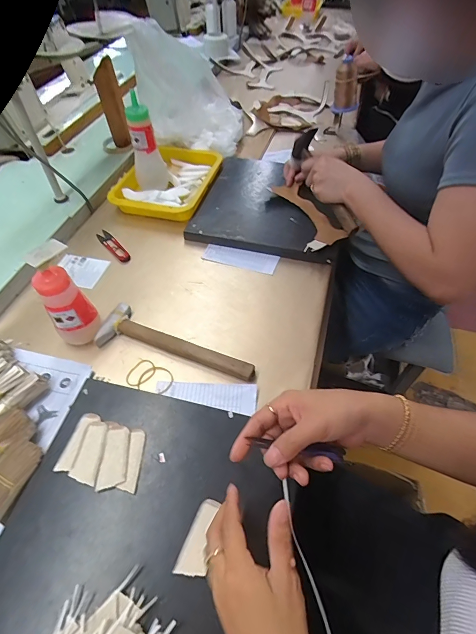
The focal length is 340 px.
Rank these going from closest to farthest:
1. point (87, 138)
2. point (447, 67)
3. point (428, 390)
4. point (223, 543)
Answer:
point (223, 543), point (447, 67), point (87, 138), point (428, 390)

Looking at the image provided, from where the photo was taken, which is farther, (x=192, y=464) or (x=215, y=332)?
(x=215, y=332)

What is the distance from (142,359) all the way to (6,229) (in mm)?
444

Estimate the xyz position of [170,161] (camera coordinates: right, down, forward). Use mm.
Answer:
(-168, -387, 852)

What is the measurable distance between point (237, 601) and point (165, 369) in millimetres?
307

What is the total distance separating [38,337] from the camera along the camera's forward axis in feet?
1.800

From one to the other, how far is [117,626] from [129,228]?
2.071 ft

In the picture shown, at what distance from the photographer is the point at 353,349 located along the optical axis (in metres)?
0.744

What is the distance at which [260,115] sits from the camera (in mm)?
960

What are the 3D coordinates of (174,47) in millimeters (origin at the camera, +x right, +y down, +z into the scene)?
(-142, -605, 766)

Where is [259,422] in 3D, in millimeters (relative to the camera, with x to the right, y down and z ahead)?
(21, 104, 335)

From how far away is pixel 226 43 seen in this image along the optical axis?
1.247m

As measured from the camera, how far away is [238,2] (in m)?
1.376

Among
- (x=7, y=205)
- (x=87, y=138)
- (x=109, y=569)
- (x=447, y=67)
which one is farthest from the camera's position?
(x=87, y=138)

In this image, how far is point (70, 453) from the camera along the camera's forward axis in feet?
1.359

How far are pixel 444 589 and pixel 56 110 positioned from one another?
1429 mm

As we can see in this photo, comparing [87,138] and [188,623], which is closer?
[188,623]

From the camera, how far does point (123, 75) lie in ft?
3.716

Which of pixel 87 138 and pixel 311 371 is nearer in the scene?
pixel 311 371

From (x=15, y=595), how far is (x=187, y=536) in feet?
0.576

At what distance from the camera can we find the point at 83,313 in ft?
1.642

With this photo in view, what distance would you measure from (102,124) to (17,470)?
0.849 metres

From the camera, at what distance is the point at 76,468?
1.321 feet
